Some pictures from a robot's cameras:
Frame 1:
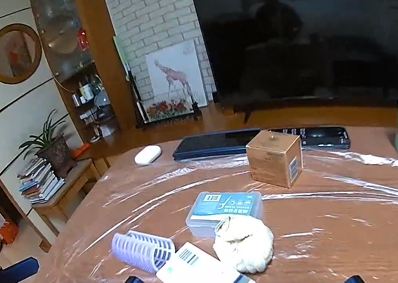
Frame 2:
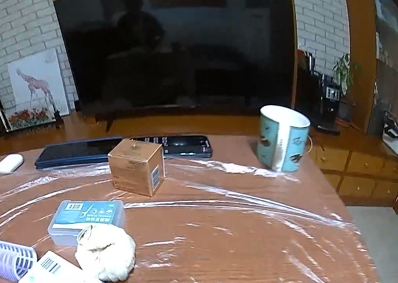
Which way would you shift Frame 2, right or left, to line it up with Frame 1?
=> Right.
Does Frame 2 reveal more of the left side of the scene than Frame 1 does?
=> No.
